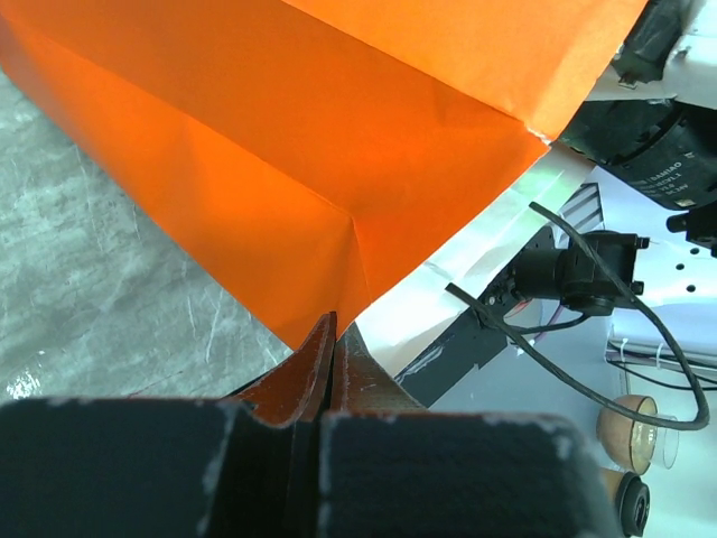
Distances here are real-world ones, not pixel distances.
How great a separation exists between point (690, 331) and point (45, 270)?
862 mm

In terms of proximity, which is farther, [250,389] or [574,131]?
[574,131]

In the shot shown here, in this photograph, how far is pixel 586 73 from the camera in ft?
0.362

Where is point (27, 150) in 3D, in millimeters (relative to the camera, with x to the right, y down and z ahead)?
(-183, -67, 241)

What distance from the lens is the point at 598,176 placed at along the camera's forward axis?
29.00 inches

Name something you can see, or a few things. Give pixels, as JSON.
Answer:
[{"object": "bag", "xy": [335, 135]}]

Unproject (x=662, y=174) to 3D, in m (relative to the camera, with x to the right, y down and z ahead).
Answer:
(0.143, -0.046, 0.203)

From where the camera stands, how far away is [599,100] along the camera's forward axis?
0.180 metres

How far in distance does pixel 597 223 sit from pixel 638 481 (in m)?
0.400

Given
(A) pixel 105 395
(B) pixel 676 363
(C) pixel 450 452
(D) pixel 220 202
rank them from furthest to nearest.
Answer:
(B) pixel 676 363 > (A) pixel 105 395 > (D) pixel 220 202 > (C) pixel 450 452

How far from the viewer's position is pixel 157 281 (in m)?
0.288

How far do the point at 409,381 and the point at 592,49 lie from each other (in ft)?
1.217

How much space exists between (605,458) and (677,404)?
162 millimetres

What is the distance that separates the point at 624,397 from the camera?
2.483 feet

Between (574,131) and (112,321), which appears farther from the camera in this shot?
(112,321)

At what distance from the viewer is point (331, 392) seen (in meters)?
0.085

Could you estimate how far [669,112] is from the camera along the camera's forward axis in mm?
184

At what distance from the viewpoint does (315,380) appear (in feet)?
0.291
